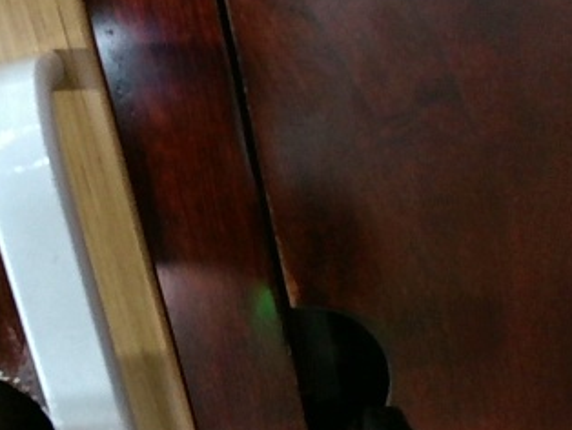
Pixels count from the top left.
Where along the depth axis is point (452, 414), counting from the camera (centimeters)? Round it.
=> 18 centimeters.
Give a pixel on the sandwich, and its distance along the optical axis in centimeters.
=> Not in the image.
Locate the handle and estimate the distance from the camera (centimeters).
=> (48, 316), 13 centimeters
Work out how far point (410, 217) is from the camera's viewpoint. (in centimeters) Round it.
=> 17 centimeters.
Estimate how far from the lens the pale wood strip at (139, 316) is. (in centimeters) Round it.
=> 16 centimeters.
